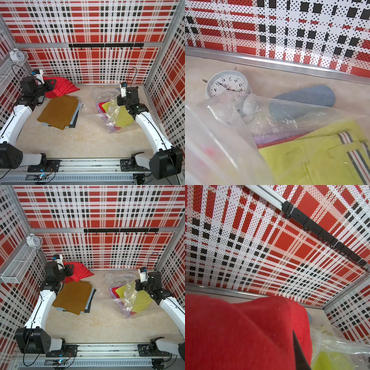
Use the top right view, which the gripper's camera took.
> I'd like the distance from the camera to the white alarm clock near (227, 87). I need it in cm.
Around 42 cm.
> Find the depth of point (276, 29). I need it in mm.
Estimated at 510 mm.
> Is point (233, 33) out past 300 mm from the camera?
yes
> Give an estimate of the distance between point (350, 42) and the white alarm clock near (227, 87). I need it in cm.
~34 cm
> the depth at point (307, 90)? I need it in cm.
Estimated at 48 cm.
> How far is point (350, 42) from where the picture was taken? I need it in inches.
About 20 in from the camera.
